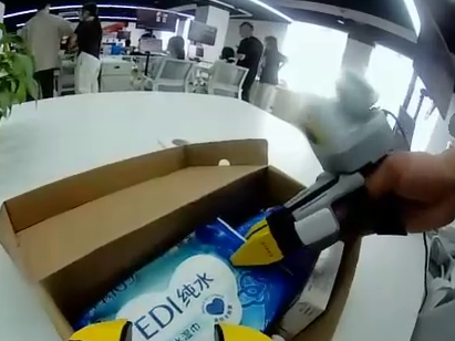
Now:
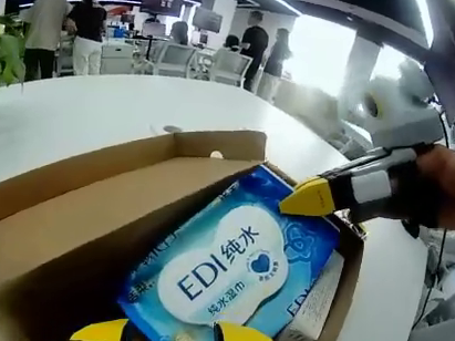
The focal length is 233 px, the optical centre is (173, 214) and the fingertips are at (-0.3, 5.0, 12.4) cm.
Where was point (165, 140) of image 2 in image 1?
[175, 152]
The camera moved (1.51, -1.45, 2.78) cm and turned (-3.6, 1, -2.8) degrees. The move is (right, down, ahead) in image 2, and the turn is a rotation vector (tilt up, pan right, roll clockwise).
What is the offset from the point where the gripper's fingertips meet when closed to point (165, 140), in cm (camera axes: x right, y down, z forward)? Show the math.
Same point in image 1: (175, 152)
Lens distortion: small
Without the rotation = (175, 152) rotated by (3.6, -1, 2.8) degrees = (174, 136)
Parallax in x = 174 - 165 = 9 px, too small to triangulate
Depth ≈ 33.7 cm
Right of the camera ≈ -1.2 cm
Down from the camera ≈ -11.1 cm
Offset = (right, down, depth) - fingertips = (-1.2, -11.1, 33.7) - (-0.3, 5.0, 12.4) = (-0.9, -16.1, 21.3) cm
Would closing now pinch that exact spot? no
